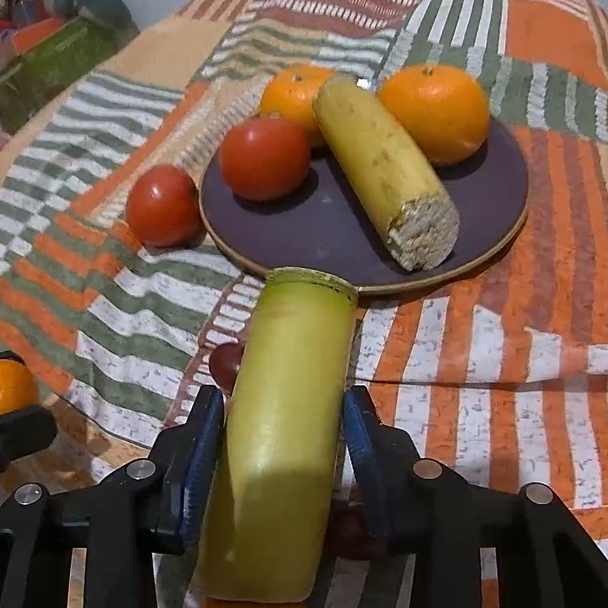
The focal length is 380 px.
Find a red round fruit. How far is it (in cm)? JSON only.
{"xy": [265, 156], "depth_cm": 18.6}
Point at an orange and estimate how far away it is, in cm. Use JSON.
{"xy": [436, 102], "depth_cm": 16.6}
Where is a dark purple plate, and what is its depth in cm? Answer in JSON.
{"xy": [316, 228], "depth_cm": 19.5}
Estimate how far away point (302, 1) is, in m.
0.330
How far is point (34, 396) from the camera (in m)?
0.120
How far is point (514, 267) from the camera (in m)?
0.149
